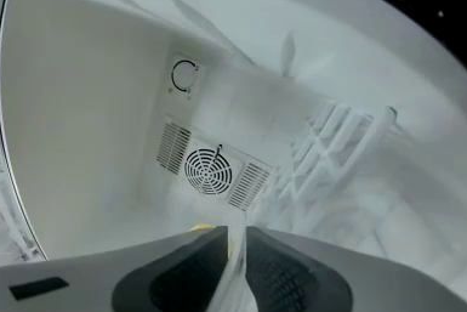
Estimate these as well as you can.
Is the round fan grille at (209, 172) more than 16 cm wide, edge to edge?
=> no
